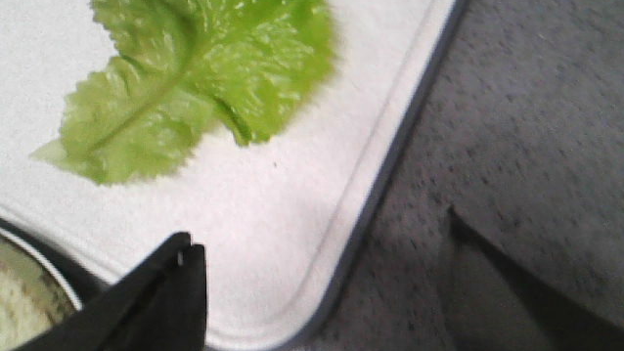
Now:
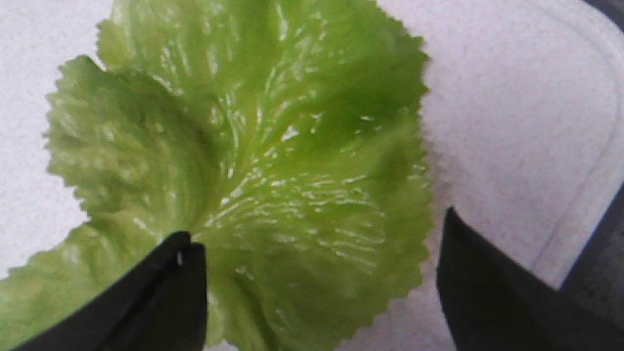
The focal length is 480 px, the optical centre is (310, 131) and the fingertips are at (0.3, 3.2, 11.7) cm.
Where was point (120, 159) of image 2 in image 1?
[134, 15]
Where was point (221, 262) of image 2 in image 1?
[205, 87]
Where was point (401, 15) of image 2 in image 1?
out of view
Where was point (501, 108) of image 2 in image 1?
out of view
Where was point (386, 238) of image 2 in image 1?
[305, 53]
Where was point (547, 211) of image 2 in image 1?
[407, 28]
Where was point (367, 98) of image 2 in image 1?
out of view
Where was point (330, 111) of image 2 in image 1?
out of view
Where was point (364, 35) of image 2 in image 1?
out of view
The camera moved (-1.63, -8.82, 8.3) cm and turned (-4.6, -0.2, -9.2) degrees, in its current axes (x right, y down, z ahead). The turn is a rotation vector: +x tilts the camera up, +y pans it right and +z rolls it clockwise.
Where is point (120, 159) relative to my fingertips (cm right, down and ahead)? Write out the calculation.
In image 1: (134, 15)
Lens distortion: small
Corrected for the turn = (134, 15) rotated by (4.6, 0.2, 9.2) degrees = (156, -54)
Disparity in y = -54 - 159 = -213 px
Pixels from centre = -54 - 131 = -185 px
Depth = (focal length · move down - pixels from centre · move ahead) / disparity = (480 · (-8.82) - (-185) · 8.3) / (-213) = (-4233.6 - (-1535.5)) / (-213) = -2698.1 / (-213) = 12.7 cm
Right of the camera = (x - centre x) · depth / focal length = (120 - 310) · 12.7 / 480 = -5.0 cm
Down from the camera = (y - centre y) · depth / focal length = (159 - 131) · 12.7 / 480 = 0.7 cm
From the fingertips = (right, down, depth) - fingertips = (-5.0, 0.7, 12.7) - (0.3, 3.2, 11.7) = (-5.3, -2.5, 1.0) cm
If I closed now, would that point be between the fingertips? no
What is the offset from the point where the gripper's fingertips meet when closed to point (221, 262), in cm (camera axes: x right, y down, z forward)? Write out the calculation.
In image 1: (205, 87)
Lens distortion: small
Corrected for the turn = (205, 87) rotated by (4.6, 0.2, 9.2) degrees = (217, 32)
Disparity in y = 32 - 262 = -230 px
Pixels from centre = 32 - 131 = -99 px
Depth = (focal length · move down - pixels from centre · move ahead) / disparity = (480 · (-8.82) - (-99) · 8.3) / (-230) = (-4233.6 - (-821.7)) / (-230) = -3411.9 / (-230) = 14.8 cm
Right of the camera = (x - centre x) · depth / focal length = (221 - 310) · 14.8 / 480 = -2.7 cm
Down from the camera = (y - centre y) · depth / focal length = (262 - 131) · 14.8 / 480 = 4.0 cm
From the fingertips = (right, down, depth) - fingertips = (-2.7, 4.0, 14.8) - (0.3, 3.2, 11.7) = (-3.0, 0.8, 3.1) cm
If I closed now, would that point be between the fingertips? no
